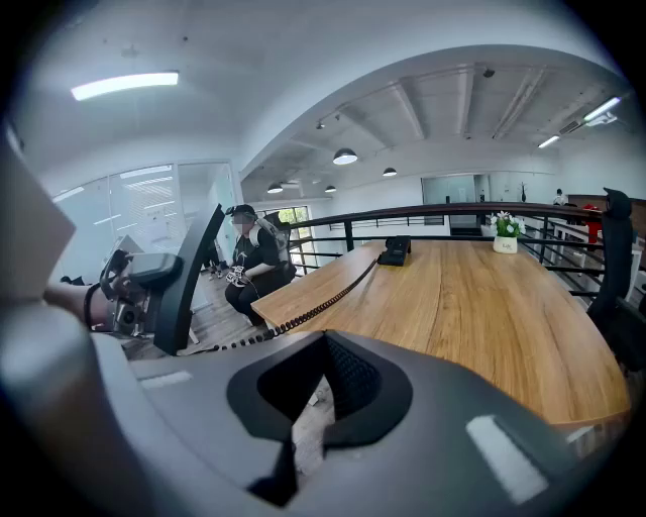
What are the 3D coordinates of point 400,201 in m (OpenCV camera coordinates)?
(2.803, -2.062, 5.238)

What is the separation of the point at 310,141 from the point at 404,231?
4.388 metres

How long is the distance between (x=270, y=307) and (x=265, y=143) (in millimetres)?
2332

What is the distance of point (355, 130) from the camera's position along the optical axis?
3624 millimetres

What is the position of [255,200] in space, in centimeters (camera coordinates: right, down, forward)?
(-258.5, -206.4, 517.7)

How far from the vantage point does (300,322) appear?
374 mm

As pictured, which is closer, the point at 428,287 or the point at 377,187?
the point at 428,287

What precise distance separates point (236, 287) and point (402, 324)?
152.2 centimetres

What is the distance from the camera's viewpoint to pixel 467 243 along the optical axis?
0.722 metres

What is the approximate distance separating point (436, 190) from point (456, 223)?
143.1 cm

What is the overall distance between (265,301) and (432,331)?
1.670 ft

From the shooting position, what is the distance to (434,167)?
4231mm

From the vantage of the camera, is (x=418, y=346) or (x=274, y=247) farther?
(x=274, y=247)

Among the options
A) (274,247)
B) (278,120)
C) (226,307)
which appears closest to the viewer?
(274,247)

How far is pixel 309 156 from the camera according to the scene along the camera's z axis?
4.930 metres

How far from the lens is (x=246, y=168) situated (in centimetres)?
239.2

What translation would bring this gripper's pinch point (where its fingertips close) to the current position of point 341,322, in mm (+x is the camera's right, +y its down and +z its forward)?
(47, 113, 255)

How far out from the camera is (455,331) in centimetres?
24.4

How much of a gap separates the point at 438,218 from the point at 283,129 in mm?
5648

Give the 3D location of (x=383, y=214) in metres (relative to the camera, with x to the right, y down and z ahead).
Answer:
(0.466, -0.339, 1.176)

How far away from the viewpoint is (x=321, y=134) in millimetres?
3669

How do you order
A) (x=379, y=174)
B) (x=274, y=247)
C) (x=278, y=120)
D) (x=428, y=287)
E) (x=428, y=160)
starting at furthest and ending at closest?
(x=379, y=174)
(x=428, y=160)
(x=278, y=120)
(x=274, y=247)
(x=428, y=287)

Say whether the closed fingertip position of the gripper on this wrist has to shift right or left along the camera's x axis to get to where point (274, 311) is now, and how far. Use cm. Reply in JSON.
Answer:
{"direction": "left", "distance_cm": 15.6}

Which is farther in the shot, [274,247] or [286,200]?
[286,200]

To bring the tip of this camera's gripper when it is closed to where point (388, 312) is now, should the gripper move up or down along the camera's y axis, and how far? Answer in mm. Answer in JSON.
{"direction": "down", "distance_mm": 92}

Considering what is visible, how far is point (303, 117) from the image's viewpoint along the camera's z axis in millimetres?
1369

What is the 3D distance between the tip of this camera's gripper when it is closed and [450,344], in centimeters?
29.9
